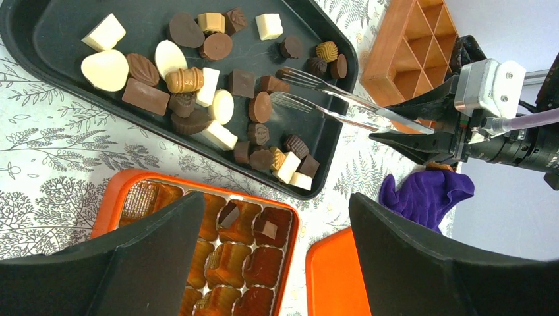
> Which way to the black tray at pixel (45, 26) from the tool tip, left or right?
left
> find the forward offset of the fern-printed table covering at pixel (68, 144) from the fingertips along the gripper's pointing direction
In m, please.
roughly 0.073 meters
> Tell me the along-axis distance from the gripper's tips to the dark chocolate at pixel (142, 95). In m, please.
roughly 0.116 meters
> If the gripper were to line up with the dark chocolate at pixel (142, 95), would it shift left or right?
left
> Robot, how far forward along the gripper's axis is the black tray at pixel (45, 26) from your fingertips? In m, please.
roughly 0.133 meters
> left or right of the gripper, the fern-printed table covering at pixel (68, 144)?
left
